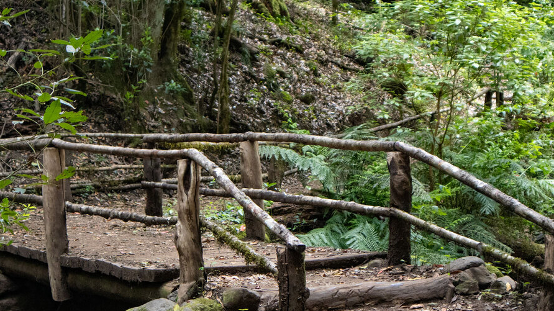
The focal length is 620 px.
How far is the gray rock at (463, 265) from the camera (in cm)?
530.5
